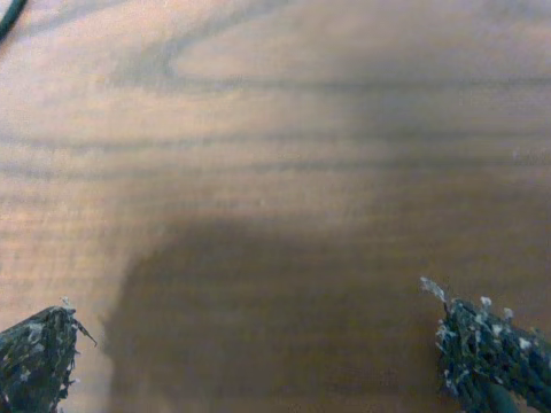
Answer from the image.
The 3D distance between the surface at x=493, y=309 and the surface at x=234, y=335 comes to 7.2 centimeters.
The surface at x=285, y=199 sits 12.3 centimeters from the camera.
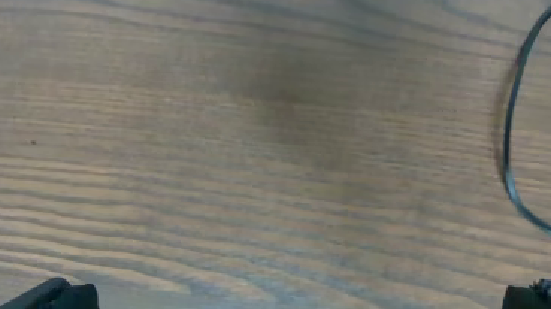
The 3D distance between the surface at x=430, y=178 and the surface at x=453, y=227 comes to 3.7 centimeters.
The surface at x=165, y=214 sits 35.0 centimeters from the camera.
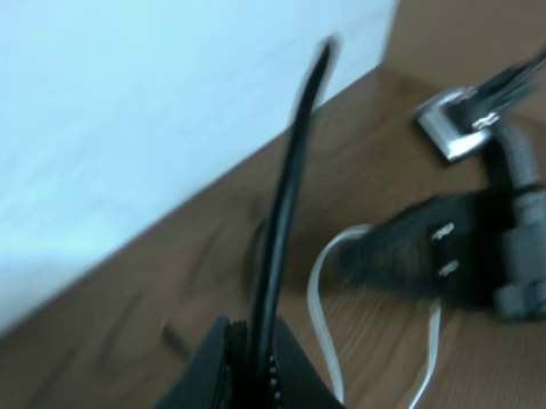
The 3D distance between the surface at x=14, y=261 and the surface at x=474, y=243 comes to 36.6 centimeters.
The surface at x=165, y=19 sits 33.5 centimeters from the camera.
